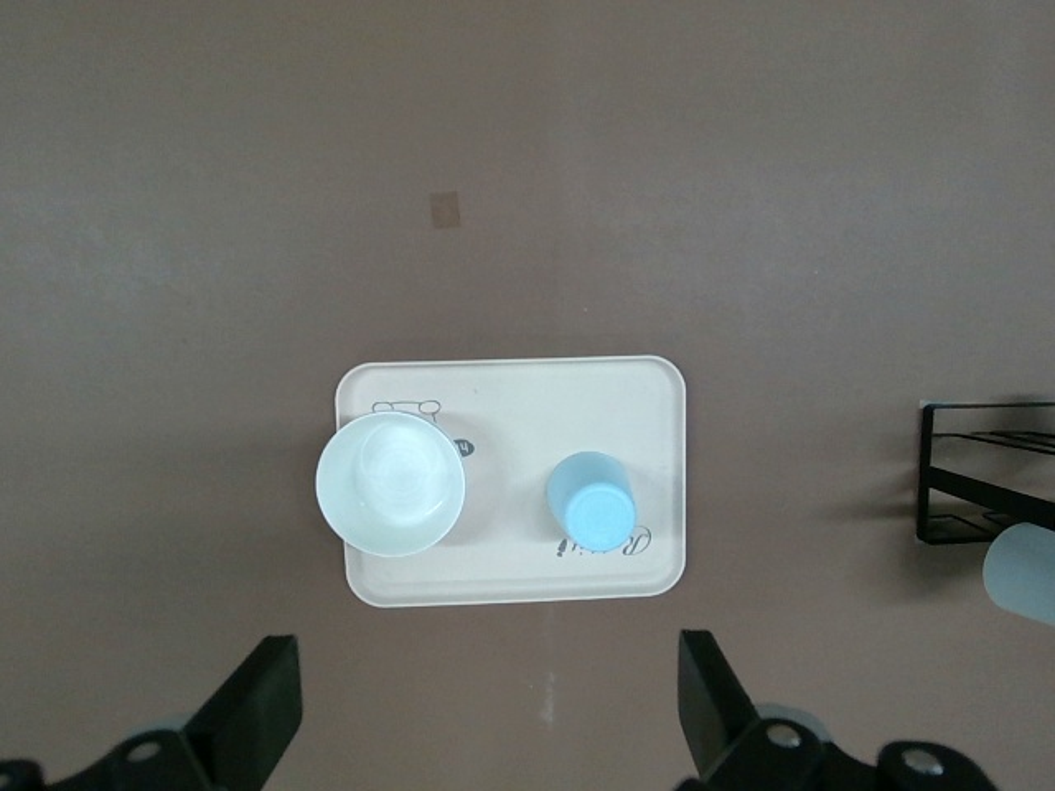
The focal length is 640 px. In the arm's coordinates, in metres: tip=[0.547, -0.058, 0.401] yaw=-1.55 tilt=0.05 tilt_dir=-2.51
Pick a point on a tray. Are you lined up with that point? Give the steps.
Tray: pixel (515, 416)
Where the gripper would land: (508, 414)
Error right in the picture ~ 0.006 m
Error up in the picture ~ -0.002 m
Picture right, in the arm's axes = (cos(yaw), sin(yaw)) = (cos(-1.55), sin(-1.55)) = (0.021, -1.000)
Picture up, in the arm's axes = (-sin(yaw), cos(yaw)) = (1.000, 0.021)
Move = error right * picture right + error up * picture up = 0.006 * (0.021, -1.000) + (-0.002) * (1.000, 0.021) = (-0.002, -0.006) m
Target = tip + move = (0.547, -0.058) + (-0.002, -0.006) = (0.545, -0.064) m
Distance to move = sqrt((-0.002)**2 + (-0.006)**2) = 0.006 m
Lined up (within 0.02 m)? 0.006 < 0.02, so yes
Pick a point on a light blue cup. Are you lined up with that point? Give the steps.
Light blue cup: pixel (587, 486)
Where the gripper would land: (508, 414)
Error right in the picture ~ 0.061 m
Error up in the picture ~ -0.045 m
Picture right, in the arm's axes = (cos(yaw), sin(yaw)) = (cos(-1.55), sin(-1.55)) = (0.021, -1.000)
Picture up, in the arm's axes = (-sin(yaw), cos(yaw)) = (1.000, 0.021)
Move = error right * picture right + error up * picture up = 0.061 * (0.021, -1.000) + (-0.045) * (1.000, 0.021) = (-0.044, -0.062) m
Target = tip + move = (0.547, -0.058) + (-0.044, -0.062) = (0.503, -0.120) m
Distance to move = sqrt((-0.044)**2 + (-0.062)**2) = 0.076 m
Lined up (within 0.02 m)? 0.076 >= 0.02, so no
